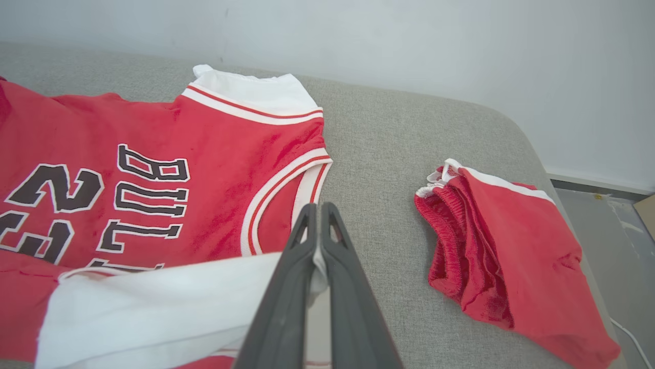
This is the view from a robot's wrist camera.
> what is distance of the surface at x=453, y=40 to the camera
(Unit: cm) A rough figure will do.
approx. 45 cm
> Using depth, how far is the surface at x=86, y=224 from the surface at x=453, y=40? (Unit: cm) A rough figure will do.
approx. 58 cm
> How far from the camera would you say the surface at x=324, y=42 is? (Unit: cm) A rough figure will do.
approx. 46 cm
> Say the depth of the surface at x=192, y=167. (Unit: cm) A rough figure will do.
approx. 23 cm
